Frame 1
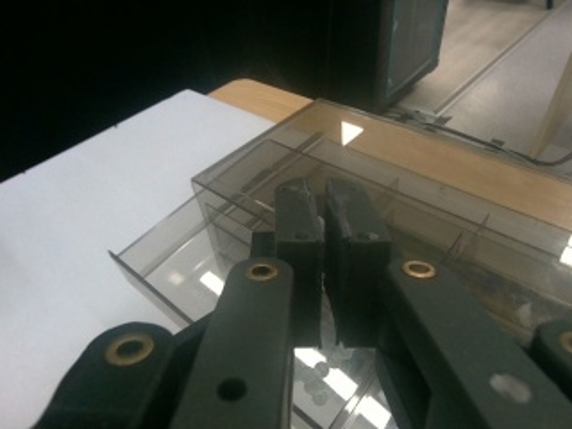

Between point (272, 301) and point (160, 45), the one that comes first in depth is point (272, 301).
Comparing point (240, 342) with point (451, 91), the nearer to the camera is point (240, 342).
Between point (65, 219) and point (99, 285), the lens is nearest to point (99, 285).
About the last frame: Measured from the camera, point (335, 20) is 143 cm away.
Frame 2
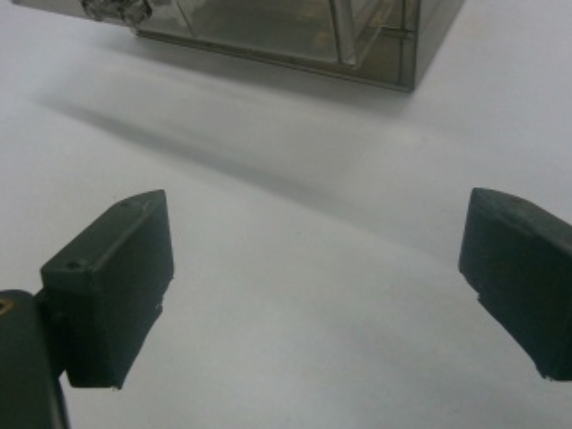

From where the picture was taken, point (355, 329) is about 16 cm away.
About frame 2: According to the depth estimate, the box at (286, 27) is 14 cm from the camera.
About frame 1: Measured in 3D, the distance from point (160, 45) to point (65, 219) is 67 cm.
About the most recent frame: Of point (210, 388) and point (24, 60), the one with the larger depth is point (24, 60).
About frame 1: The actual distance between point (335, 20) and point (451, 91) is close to 73 cm.
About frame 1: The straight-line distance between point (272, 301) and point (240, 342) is 1 cm.
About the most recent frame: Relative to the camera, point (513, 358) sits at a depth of 15 cm.
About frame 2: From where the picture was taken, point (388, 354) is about 15 cm away.
